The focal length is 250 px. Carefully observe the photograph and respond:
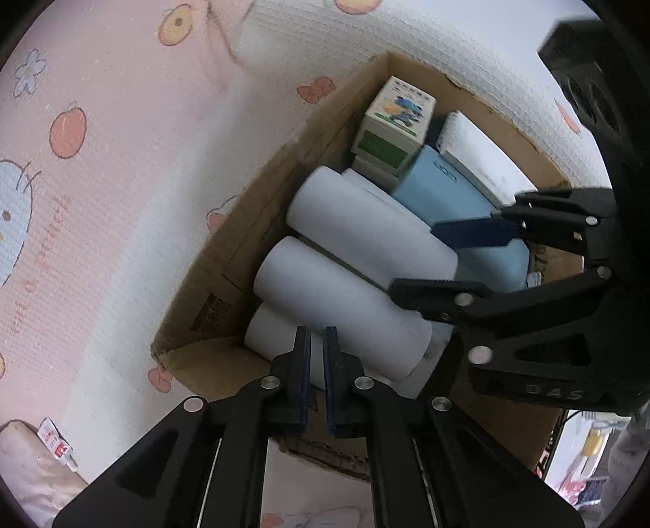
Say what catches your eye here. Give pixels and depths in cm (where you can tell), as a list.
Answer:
- small red-and-white sachet (55, 443)
- lowest roll (341, 313): 14.5 cm
- box (252, 228)

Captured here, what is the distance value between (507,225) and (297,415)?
14.6cm

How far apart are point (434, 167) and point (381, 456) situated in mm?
187

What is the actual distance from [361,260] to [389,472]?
0.385 ft

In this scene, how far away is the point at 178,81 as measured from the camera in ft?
0.853

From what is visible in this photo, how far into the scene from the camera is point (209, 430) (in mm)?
64

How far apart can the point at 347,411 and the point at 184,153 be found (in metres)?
0.353

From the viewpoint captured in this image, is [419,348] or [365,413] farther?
[419,348]

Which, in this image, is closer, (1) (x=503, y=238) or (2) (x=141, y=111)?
(1) (x=503, y=238)

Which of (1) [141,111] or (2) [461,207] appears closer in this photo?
(2) [461,207]

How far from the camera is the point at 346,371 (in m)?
0.096

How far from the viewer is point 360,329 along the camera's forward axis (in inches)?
5.71

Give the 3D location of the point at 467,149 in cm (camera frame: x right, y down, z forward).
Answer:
(12.5, -10.4, 17.0)

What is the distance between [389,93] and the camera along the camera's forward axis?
16.7 centimetres

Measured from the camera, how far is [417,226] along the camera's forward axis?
14.4 cm

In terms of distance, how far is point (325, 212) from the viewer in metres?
0.144

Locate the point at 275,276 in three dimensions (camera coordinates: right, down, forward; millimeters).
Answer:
(-28, 3, 148)

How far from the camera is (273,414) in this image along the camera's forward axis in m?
0.072
